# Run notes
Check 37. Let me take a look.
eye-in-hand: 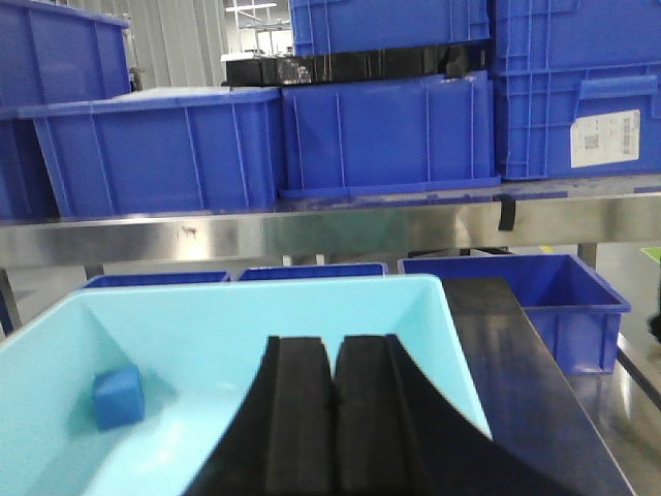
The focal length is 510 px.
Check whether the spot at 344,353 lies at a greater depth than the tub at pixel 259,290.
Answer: no
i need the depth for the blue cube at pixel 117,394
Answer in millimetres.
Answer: 412 millimeters
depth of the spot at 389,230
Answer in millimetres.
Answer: 640 millimeters
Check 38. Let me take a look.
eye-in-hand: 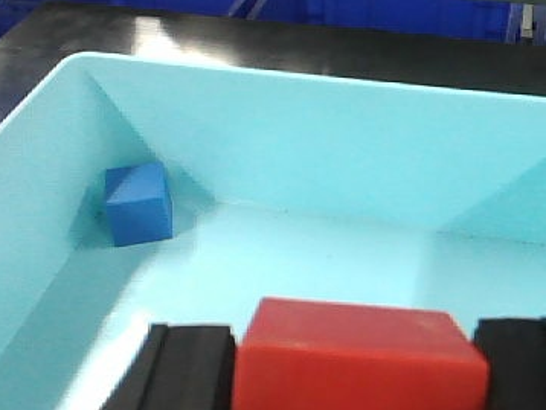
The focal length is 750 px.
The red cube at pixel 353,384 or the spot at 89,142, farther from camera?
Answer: the spot at 89,142
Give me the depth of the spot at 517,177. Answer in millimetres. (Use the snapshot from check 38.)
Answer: 418 millimeters
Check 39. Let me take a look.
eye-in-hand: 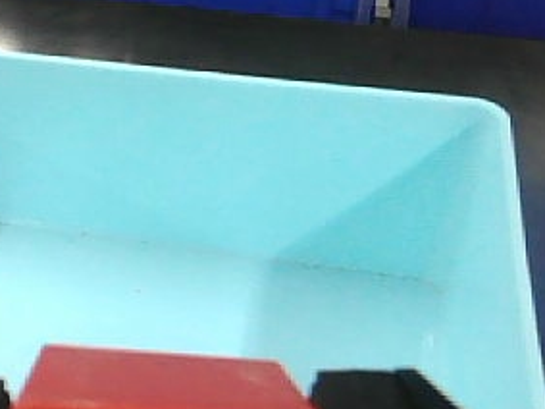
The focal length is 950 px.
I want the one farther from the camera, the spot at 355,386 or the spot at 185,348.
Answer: the spot at 185,348
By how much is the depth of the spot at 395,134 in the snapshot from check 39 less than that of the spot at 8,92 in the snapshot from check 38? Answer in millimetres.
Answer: 197 millimeters
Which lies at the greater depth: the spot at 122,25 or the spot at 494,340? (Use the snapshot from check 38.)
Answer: the spot at 122,25
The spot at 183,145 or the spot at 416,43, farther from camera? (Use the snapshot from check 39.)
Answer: the spot at 416,43
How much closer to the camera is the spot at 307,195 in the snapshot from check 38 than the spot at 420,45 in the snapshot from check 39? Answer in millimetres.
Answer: 172 millimeters
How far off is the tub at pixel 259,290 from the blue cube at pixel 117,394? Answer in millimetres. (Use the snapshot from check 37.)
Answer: 139 millimeters
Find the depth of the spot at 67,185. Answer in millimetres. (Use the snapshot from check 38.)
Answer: 457 millimeters
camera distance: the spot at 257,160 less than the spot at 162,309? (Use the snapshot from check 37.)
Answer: no
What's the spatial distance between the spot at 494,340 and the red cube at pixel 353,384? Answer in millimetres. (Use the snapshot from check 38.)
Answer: 20 millimeters
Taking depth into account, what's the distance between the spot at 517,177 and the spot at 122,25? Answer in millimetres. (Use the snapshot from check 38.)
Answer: 415 millimeters
